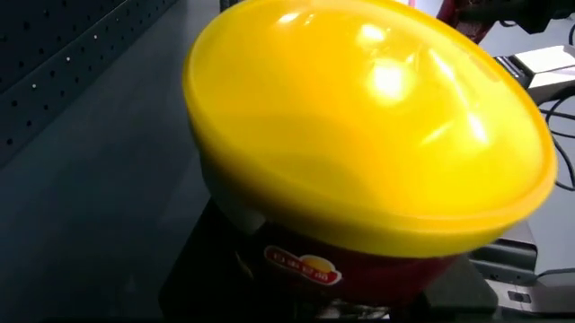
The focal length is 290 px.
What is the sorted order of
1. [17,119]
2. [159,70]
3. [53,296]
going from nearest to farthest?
[53,296]
[17,119]
[159,70]

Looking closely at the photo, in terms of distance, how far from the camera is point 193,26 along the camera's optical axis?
18.09 inches

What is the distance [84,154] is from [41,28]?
13.5 centimetres

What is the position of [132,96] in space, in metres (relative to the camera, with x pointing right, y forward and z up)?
(-0.180, 0.344, 0.082)

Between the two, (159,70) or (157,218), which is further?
(159,70)

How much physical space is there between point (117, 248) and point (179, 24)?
0.37 m

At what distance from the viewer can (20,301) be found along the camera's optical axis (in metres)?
0.20

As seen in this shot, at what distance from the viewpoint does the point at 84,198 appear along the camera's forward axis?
0.831 ft

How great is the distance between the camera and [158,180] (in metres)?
0.27

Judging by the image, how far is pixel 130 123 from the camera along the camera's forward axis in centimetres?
31.5

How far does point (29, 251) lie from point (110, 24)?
11.82 inches

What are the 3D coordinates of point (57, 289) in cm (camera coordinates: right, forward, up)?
(-16.2, 20.9, -8.7)

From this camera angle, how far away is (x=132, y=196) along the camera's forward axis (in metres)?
0.26

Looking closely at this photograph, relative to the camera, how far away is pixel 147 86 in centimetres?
35.9

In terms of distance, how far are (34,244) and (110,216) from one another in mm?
53

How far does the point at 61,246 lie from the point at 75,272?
2.7cm

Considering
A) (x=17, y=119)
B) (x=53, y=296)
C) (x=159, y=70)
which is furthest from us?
(x=159, y=70)

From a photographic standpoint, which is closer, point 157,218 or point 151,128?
point 157,218

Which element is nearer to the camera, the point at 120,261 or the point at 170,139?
the point at 120,261

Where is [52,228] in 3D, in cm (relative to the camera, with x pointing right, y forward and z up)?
(-18.7, 23.5, -4.9)

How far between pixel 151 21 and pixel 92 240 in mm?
371

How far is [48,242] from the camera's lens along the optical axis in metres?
0.23

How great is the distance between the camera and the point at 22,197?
0.812 feet
